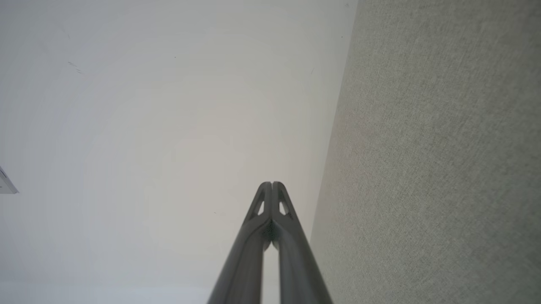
Query: What depth does the camera see the point at (167, 17) at?
Result: 42.4 cm.
Query: What depth does the camera see the point at (337, 286) at?
Result: 34.0 cm.
Query: What depth does the camera see the point at (352, 160) at?
Result: 28.9 cm.
Query: What depth does the camera see the point at (153, 25) at?
Result: 42.6 cm.
Query: What depth does the camera see the point at (471, 103) at?
Result: 12.4 cm.
Query: What depth does the camera see the point at (74, 39) at?
Result: 42.2 cm.
Query: is the point at (364, 116) further away than 40 cm from cam
Write 1 for yes and 0 for no.
Result: 0
